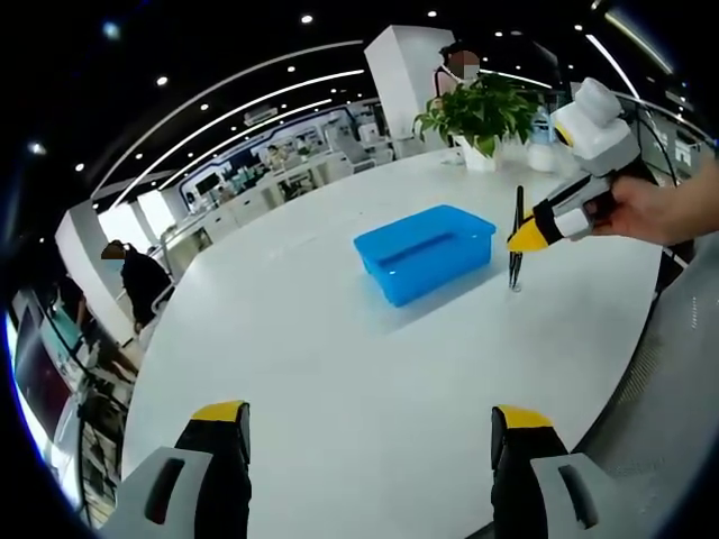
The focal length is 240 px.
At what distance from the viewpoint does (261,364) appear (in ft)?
0.906

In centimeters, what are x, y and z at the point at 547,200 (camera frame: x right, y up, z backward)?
(17.6, 9.0, -17.5)

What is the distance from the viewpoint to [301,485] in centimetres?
15.0

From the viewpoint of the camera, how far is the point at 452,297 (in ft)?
0.908

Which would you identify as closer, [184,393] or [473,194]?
[184,393]

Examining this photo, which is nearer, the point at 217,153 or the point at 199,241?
the point at 199,241

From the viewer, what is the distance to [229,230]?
87.12 inches

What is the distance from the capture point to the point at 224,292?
0.472 metres

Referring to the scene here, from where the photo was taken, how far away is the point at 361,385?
22.0 centimetres

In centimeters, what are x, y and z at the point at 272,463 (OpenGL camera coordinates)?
(-9.6, -16.8, -17.0)

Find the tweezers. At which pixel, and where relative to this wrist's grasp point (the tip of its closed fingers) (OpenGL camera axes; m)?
[519,207], offset (0.148, 0.144, -0.082)

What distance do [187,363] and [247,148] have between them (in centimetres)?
552.3

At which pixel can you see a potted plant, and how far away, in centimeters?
(483,112), 44.4 centimeters

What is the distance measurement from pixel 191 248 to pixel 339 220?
3517 millimetres

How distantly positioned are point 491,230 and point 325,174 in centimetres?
278.8

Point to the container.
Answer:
(427, 250)

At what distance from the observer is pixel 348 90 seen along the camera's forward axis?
3.874 m

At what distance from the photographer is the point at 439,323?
252 mm

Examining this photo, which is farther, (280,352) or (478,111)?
(478,111)

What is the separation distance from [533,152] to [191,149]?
19.862 feet
